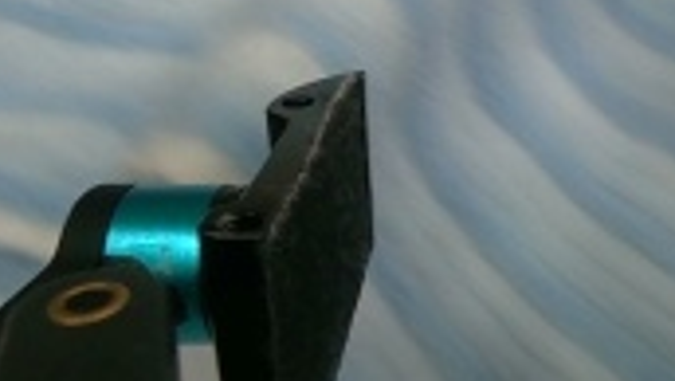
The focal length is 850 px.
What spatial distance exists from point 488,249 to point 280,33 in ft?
0.215

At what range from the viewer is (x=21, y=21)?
0.194m

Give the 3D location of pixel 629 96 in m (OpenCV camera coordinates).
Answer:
(0.057, -0.018, 0.159)

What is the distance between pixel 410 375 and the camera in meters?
0.142

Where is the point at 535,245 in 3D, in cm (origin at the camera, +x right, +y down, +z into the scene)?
(3.5, 1.0, 14.9)

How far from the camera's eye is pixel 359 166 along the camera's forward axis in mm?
112

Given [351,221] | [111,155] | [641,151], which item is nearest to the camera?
[351,221]

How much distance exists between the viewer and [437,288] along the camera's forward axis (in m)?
0.148

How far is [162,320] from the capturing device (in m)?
0.069

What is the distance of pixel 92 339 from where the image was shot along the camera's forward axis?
6.7cm

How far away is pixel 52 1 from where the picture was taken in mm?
196

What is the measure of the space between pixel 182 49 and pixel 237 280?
0.117 metres

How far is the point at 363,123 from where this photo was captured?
12.2 centimetres

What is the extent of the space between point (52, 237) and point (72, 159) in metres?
0.017

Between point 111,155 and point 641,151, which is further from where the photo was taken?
point 111,155

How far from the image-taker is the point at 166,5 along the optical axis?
19.0 centimetres

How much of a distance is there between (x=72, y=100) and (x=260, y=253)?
119mm

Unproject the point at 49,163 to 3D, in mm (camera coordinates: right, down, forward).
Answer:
(-54, -6, 175)

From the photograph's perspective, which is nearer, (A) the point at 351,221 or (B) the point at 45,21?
(A) the point at 351,221

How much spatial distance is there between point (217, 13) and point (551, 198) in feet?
0.271

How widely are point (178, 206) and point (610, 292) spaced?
0.280ft

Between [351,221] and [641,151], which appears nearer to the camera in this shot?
[351,221]

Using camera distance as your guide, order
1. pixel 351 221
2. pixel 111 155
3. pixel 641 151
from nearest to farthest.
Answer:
1. pixel 351 221
2. pixel 641 151
3. pixel 111 155
